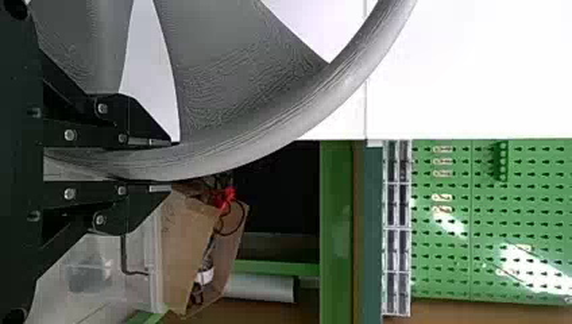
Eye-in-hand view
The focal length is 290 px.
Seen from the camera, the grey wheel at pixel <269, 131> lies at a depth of 12 centimetres.
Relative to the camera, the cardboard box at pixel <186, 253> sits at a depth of 76 centimetres.
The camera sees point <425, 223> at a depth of 120 centimetres.
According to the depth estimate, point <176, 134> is 43 centimetres from the camera.
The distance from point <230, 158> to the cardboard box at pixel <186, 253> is 72 centimetres.
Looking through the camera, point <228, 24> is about 14 centimetres away.
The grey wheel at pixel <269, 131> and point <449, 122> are 34 centimetres apart.
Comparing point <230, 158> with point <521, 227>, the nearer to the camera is point <230, 158>.
